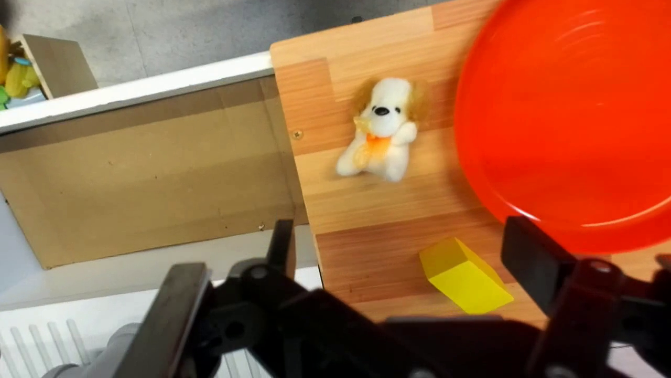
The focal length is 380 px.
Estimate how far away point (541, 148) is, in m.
0.247
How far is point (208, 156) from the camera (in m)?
0.372
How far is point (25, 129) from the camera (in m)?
0.370
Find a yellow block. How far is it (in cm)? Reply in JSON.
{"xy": [466, 275], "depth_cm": 21.4}
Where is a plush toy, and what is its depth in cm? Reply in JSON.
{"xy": [381, 130], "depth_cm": 22.5}
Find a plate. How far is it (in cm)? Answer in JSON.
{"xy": [571, 121], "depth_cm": 24.0}
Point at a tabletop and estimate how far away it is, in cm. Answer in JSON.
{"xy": [367, 204], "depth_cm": 27.5}
